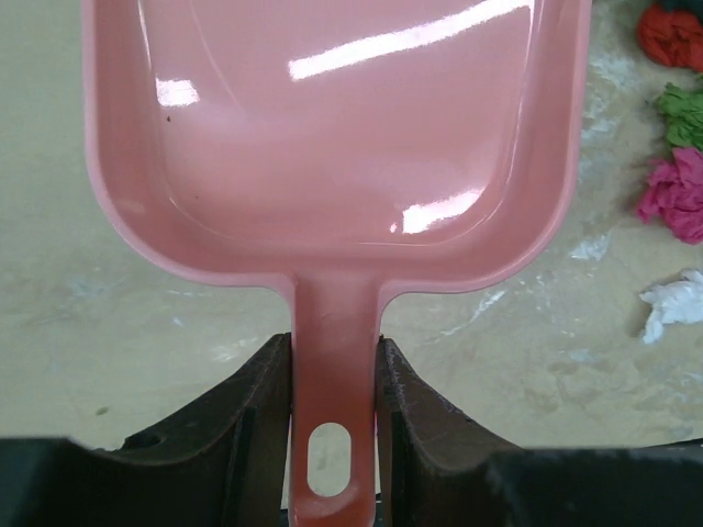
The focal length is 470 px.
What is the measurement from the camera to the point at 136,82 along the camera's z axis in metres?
0.146

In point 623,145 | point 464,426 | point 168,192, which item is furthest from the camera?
point 623,145

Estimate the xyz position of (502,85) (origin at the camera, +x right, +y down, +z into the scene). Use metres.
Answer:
(0.049, -0.058, 0.153)

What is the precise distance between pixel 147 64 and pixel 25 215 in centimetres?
19.5

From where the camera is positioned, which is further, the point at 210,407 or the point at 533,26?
the point at 533,26

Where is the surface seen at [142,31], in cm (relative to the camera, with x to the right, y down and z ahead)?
(-6.5, -7.2, 14.7)

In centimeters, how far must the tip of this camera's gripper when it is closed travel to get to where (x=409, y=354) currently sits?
15.7

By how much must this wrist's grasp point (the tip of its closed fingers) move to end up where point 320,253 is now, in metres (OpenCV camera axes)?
(-0.005, -0.029, 0.015)

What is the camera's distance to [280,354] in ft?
0.406

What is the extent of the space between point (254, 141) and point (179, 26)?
0.134 feet

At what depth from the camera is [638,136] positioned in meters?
0.268

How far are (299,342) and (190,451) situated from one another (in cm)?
7.2

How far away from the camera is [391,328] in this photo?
0.964 feet

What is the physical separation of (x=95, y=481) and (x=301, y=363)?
9.7 centimetres

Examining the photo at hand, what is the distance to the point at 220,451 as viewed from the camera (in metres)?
0.067

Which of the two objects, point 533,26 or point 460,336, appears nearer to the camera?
point 533,26

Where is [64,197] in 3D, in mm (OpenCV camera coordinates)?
(-173, -40, 285)

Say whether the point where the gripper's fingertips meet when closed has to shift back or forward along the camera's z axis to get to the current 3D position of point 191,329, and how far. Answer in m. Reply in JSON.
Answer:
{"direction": "forward", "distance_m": 0.150}

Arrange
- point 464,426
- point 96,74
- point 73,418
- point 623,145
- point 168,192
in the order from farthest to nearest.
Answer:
point 73,418 → point 623,145 → point 168,192 → point 96,74 → point 464,426

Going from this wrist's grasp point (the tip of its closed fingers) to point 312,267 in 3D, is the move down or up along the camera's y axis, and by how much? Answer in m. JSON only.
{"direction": "up", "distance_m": 0.024}

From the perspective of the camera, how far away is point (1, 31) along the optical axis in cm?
26.8

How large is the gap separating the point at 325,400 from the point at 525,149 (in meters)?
0.100

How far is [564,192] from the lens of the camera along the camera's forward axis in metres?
0.137

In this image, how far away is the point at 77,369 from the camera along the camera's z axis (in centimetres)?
30.6

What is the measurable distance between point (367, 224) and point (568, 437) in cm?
23.3

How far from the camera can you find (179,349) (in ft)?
0.987
